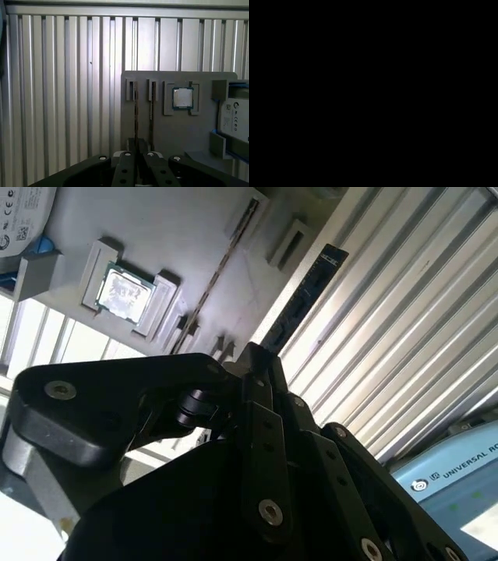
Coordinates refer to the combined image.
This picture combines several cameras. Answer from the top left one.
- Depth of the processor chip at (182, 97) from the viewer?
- 25.6 cm
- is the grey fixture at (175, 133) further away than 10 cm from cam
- yes
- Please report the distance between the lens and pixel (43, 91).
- 27.1 cm
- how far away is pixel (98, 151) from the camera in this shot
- 27.8 cm
